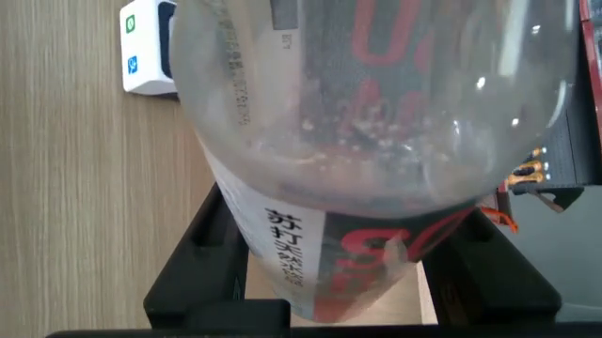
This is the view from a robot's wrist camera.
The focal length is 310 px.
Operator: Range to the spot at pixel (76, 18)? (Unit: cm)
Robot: 29.5 cm.
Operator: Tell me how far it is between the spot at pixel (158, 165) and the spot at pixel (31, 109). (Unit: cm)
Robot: 12.2 cm.
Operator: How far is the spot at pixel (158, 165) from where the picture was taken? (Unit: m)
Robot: 0.349 m.
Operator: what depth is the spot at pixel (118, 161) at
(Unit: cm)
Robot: 31.5 cm.
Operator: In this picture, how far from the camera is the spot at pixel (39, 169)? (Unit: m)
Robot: 0.263 m.
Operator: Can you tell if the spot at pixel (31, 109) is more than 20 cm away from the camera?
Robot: Yes.
